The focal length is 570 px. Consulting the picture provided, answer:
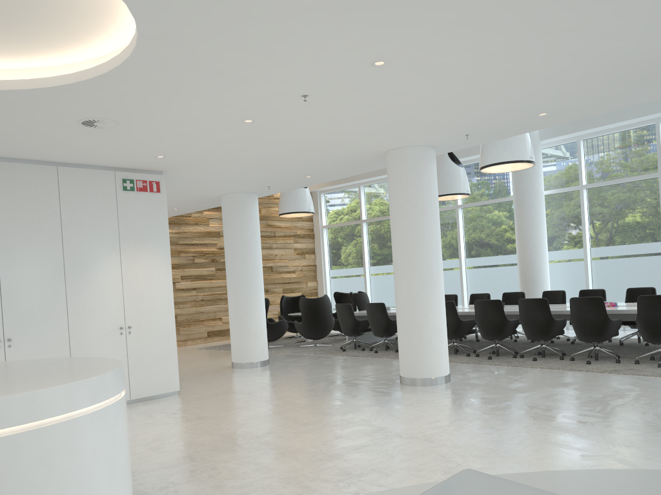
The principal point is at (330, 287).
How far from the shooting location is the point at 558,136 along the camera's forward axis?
1259cm

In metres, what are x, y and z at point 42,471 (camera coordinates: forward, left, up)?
(2.78, 1.40, -0.90)

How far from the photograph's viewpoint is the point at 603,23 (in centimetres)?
400

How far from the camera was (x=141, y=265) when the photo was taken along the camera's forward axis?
25.1ft

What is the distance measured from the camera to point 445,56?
4409 mm

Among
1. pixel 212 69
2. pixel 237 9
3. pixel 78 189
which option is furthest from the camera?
pixel 78 189

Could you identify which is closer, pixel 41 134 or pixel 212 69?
pixel 212 69

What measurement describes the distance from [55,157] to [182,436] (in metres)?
3.66

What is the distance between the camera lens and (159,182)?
785 cm

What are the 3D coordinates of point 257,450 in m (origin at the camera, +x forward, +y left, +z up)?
(4.97, 0.63, -1.42)

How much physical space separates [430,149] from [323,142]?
150 cm

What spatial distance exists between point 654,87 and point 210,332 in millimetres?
12151

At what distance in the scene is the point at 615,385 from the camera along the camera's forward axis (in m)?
6.68

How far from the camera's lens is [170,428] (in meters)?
5.97

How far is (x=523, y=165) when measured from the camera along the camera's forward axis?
9238 millimetres

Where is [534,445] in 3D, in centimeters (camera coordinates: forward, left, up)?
(462, -165, -128)

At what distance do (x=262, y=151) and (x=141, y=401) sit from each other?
3.65 metres

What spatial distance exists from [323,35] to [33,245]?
4.64 metres

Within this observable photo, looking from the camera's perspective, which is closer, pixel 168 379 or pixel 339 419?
pixel 339 419

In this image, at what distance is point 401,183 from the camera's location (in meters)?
7.40

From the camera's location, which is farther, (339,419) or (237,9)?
(339,419)

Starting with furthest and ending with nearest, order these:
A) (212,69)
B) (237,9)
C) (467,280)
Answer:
(467,280)
(212,69)
(237,9)

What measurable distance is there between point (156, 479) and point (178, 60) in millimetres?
3134
